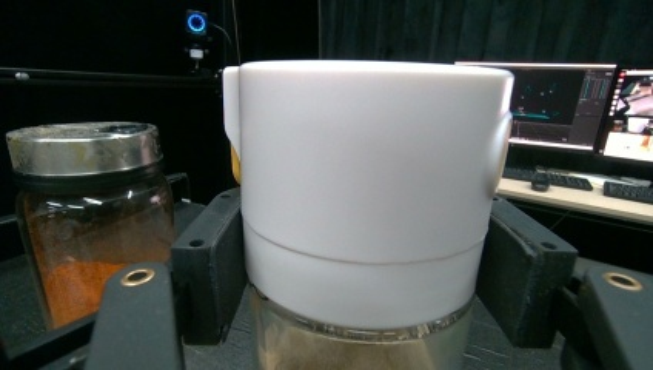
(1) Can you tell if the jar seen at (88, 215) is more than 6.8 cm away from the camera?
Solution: Yes.
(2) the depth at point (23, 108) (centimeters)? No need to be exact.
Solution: Approx. 74 cm.
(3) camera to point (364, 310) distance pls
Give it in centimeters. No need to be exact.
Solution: Approx. 7 cm.
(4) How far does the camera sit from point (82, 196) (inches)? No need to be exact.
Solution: Approx. 5 in.
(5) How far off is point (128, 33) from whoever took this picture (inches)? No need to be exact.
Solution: Approx. 35 in.
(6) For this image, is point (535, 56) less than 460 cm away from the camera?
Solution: Yes.
